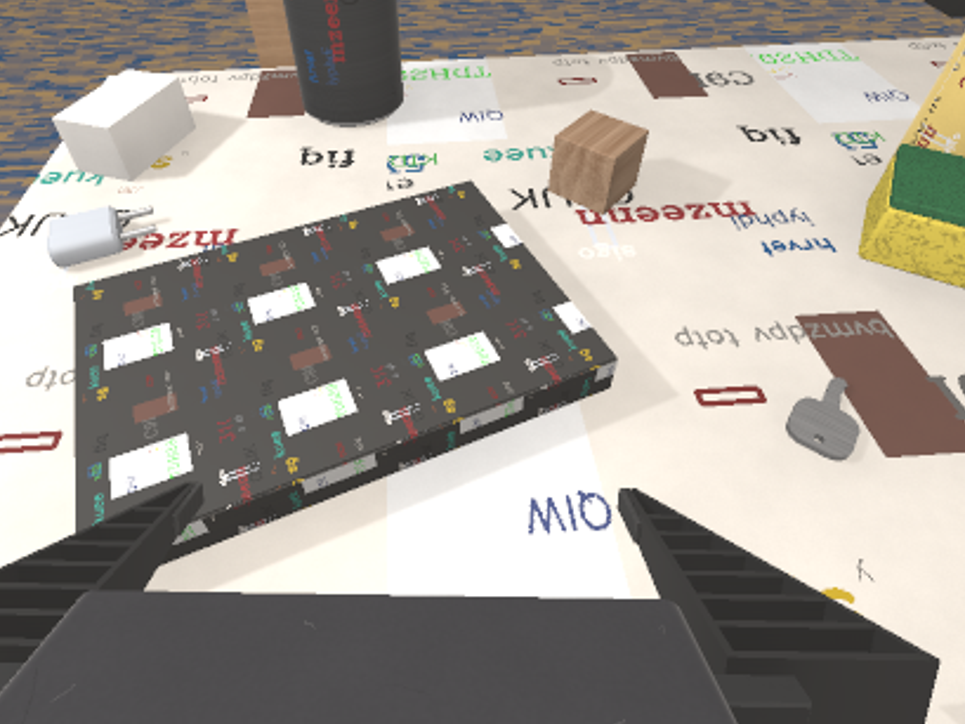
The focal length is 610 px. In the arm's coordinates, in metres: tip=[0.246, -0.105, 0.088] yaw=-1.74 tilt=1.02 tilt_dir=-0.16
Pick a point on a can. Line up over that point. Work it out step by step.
Can: at (343, 20)
Going straight down, the gripper lands at: (421, 589)
Gap right in the image: about -0.057 m
Gap up in the image: about 0.309 m
Image right, in the arm's axes = (cos(yaw), sin(yaw)) = (cos(-1.74), sin(-1.74)) = (-0.168, -0.986)
Image up, in the arm's axes = (-sin(yaw), cos(yaw)) = (0.986, -0.168)
Move = gap right * image right + gap up * image up = -0.057 * (-0.168, -0.986) + 0.309 * (0.986, -0.168) = (0.314, 0.004) m
Target = tip + move = (0.246, -0.105) + (0.314, 0.004) = (0.560, -0.101) m
Length of the move = sqrt(0.314^2 + 0.004^2) = 0.314 m
Lined up before moving (within 0.02 m)? 0.314 >= 0.02, so no
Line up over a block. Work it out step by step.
Block: at (595, 161)
Going straight down, the gripper lands at: (421, 589)
Gap right in the image: about 0.089 m
Gap up in the image: about 0.216 m
Image right, in the arm's axes = (cos(yaw), sin(yaw)) = (cos(-1.74), sin(-1.74)) = (-0.168, -0.986)
Image up, in the arm's axes = (-sin(yaw), cos(yaw)) = (0.986, -0.168)
Move = gap right * image right + gap up * image up = 0.089 * (-0.168, -0.986) + 0.216 * (0.986, -0.168) = (0.198, -0.124) m
Target = tip + move = (0.246, -0.105) + (0.198, -0.124) = (0.444, -0.229) m
Length of the move = sqrt(0.198^2 + (-0.124)^2) = 0.234 m
Lined up before moving (within 0.02 m)? 0.234 >= 0.02, so no
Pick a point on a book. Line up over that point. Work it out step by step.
Book: at (317, 362)
Going straight down, the gripper lands at: (421, 589)
Gap right in the image: about -0.046 m
Gap up in the image: about 0.084 m
Image right, in the arm's axes = (cos(yaw), sin(yaw)) = (cos(-1.74), sin(-1.74)) = (-0.168, -0.986)
Image up, in the arm's axes = (-sin(yaw), cos(yaw)) = (0.986, -0.168)
Move = gap right * image right + gap up * image up = -0.046 * (-0.168, -0.986) + 0.084 * (0.986, -0.168) = (0.091, 0.031) m
Target = tip + move = (0.246, -0.105) + (0.091, 0.031) = (0.337, -0.074) m
Length of the move = sqrt(0.091^2 + 0.031^2) = 0.096 m
Lined up before moving (within 0.02 m)? 0.096 >= 0.02, so no
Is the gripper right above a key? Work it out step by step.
Key: at (824, 423)
Going straight down, the gripper lands at: (421, 589)
Gap right in the image: about 0.163 m
Gap up in the image: about 0.066 m
Image right, in the arm's axes = (cos(yaw), sin(yaw)) = (cos(-1.74), sin(-1.74)) = (-0.168, -0.986)
Image up, in the arm's axes = (-sin(yaw), cos(yaw)) = (0.986, -0.168)
Move = gap right * image right + gap up * image up = 0.163 * (-0.168, -0.986) + 0.066 * (0.986, -0.168) = (0.038, -0.172) m
Target = tip + move = (0.246, -0.105) + (0.038, -0.172) = (0.284, -0.277) m
Length of the move = sqrt(0.038^2 + (-0.172)^2) = 0.176 m
Lined up (within 0.02 m)? 0.176 >= 0.02, so no
